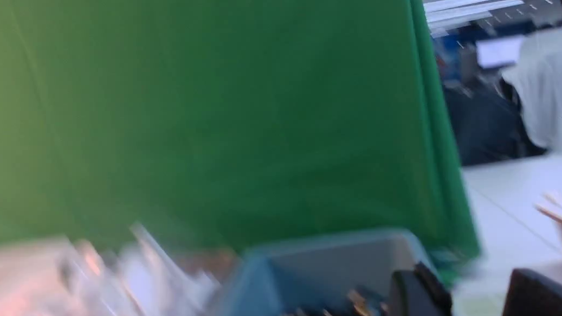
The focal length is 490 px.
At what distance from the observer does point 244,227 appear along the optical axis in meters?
0.684

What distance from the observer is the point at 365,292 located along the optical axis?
1.912 ft

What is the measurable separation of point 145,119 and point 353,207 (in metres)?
0.301

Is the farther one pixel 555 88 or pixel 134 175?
pixel 555 88

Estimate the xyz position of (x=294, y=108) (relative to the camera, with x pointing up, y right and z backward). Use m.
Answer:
(0.064, 0.017, -0.629)

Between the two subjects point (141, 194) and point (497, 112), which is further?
point (497, 112)

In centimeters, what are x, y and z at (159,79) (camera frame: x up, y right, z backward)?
(10.1, -15.6, -63.5)

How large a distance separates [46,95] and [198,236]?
0.276 meters

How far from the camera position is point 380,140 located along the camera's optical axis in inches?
24.75

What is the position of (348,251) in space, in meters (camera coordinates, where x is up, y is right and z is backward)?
(-0.111, 0.080, -0.577)

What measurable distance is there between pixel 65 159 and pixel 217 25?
0.284 m

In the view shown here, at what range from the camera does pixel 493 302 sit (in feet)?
1.880

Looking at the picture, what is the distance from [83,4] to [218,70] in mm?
183

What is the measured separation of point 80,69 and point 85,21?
6.0 centimetres

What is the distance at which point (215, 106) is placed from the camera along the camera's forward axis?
2.096 ft

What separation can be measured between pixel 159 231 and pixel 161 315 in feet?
0.774

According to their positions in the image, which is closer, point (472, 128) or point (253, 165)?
point (253, 165)

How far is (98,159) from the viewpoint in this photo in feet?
2.221

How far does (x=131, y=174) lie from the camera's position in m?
0.679

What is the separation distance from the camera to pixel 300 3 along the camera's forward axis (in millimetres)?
590

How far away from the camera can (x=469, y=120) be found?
143.5 centimetres
